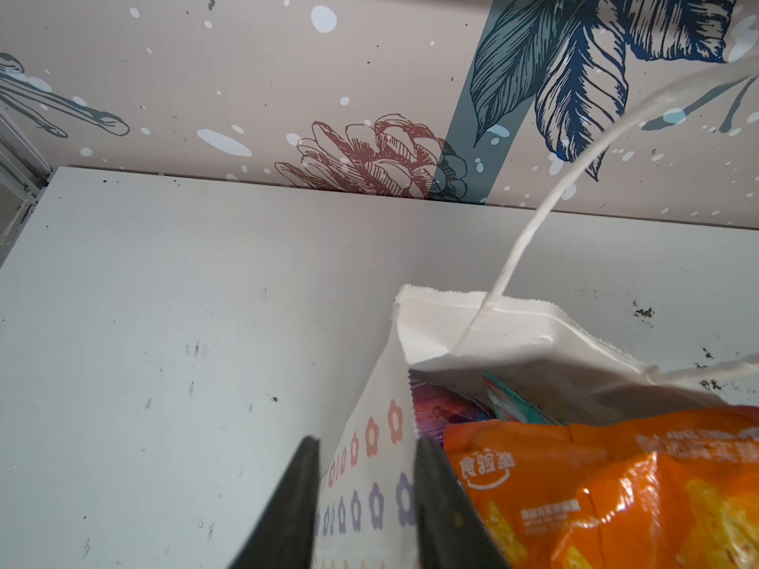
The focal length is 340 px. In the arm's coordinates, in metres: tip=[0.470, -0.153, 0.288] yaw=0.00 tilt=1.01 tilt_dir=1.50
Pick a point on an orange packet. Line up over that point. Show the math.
Orange packet: pixel (685, 489)
Where the gripper would land: (347, 462)
Gap right in the image ≈ 0.109 m
Gap up in the image ≈ -0.009 m
Image right, in the arm's axes = (cos(yaw), sin(yaw)) = (cos(0.00), sin(0.00)) = (1.000, 0.000)
Image up, in the arm's axes = (-sin(yaw), cos(yaw)) = (0.000, 1.000)
Move = gap right × image right + gap up × image up = 0.109 × (1.000, 0.000) + (-0.009) × (0.000, 1.000) = (0.109, -0.009) m
Target = tip + move = (0.470, -0.153) + (0.109, -0.009) = (0.579, -0.162) m
Length of the move = √(0.109² + (-0.009)²) = 0.109 m
Lined up already (within 0.02 m)? 0.109 ≥ 0.02, so no
